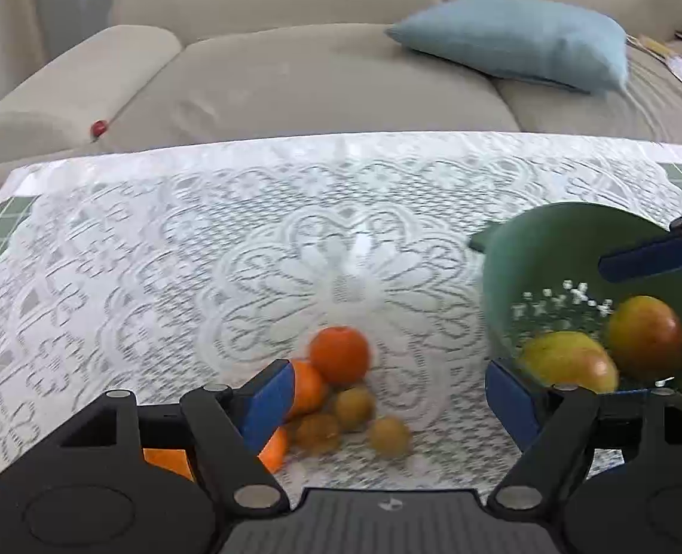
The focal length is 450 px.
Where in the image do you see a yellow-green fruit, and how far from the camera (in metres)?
[563, 366], 0.238 metres

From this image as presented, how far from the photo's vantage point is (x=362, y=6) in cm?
105.4

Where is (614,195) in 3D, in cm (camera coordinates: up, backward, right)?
(9.8, -45.8, 32.7)

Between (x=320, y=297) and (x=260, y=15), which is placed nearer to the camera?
(x=320, y=297)

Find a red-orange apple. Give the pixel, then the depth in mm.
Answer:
(646, 337), 252 mm

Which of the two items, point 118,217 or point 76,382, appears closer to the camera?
point 76,382

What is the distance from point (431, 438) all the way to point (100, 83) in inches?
35.93

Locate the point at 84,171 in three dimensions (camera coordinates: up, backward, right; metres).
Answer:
(0.147, -0.561, -0.378)

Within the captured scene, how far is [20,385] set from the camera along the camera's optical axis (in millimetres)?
314

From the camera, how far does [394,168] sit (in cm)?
50.9

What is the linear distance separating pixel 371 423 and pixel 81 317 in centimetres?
28.3

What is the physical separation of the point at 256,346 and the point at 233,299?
0.06 m

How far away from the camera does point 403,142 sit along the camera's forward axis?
55.2cm

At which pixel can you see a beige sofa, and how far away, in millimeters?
(297, 89), 687 millimeters

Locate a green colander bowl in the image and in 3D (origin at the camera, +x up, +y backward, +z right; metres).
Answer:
(513, 251), at (0.018, -0.305, 0.124)

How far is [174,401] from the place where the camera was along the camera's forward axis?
1.005 ft

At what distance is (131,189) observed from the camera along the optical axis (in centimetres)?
51.8

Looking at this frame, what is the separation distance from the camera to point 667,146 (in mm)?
555

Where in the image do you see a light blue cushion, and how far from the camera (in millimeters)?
[513, 36], 656 millimeters

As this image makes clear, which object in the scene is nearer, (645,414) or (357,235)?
(645,414)

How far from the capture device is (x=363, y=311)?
14.10 inches

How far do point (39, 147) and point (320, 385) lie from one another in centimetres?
73.8
